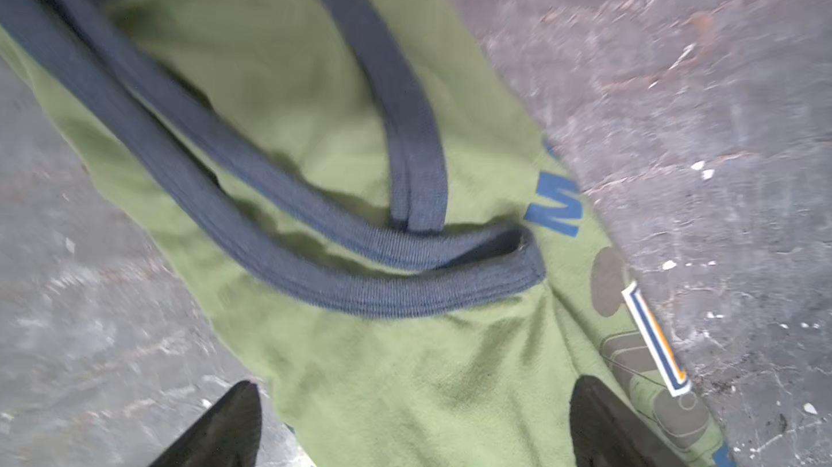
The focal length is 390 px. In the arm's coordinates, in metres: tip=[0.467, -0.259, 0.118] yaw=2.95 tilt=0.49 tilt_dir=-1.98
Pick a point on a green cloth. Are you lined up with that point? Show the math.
Green cloth: at (424, 407)
Going straight down, the gripper lands at: (391, 305)
Gap right in the image ~ 0.017 m
Gap up in the image ~ -0.052 m
Image right, in the arm's axes = (cos(yaw), sin(yaw)) = (cos(2.95), sin(2.95)) = (-0.982, 0.190)
Image up, in the arm's axes = (-sin(yaw), cos(yaw)) = (-0.190, -0.982)
Move = gap right * image right + gap up * image up = 0.017 * (-0.982, 0.190) + (-0.052) * (-0.190, -0.982) = (-0.007, 0.054) m
Target = tip + move = (0.467, -0.259) + (-0.007, 0.054) = (0.460, -0.205) m
Distance to move = sqrt((-0.007)**2 + 0.054**2) = 0.054 m
Lined up (within 0.02 m)? 0.054 >= 0.02, so no
